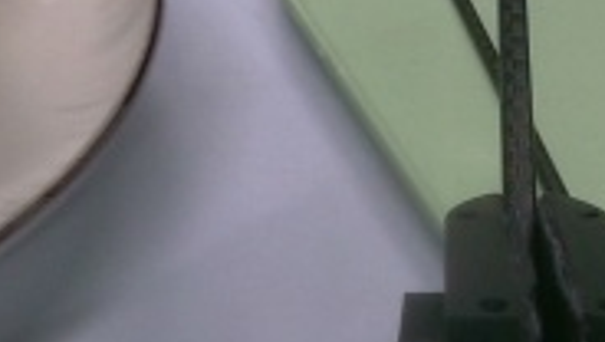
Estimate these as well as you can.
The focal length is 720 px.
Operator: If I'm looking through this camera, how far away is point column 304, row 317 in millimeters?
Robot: The depth is 173 mm.
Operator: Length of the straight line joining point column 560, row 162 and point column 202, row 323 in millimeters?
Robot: About 107 mm.
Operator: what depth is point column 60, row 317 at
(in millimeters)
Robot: The depth is 171 mm.
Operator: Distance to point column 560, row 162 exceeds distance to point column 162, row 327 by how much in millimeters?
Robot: Depth difference is 27 mm.
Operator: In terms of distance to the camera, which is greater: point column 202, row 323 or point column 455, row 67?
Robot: Point column 455, row 67 is further away.
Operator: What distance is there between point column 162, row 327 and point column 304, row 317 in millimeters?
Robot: Close to 32 mm.
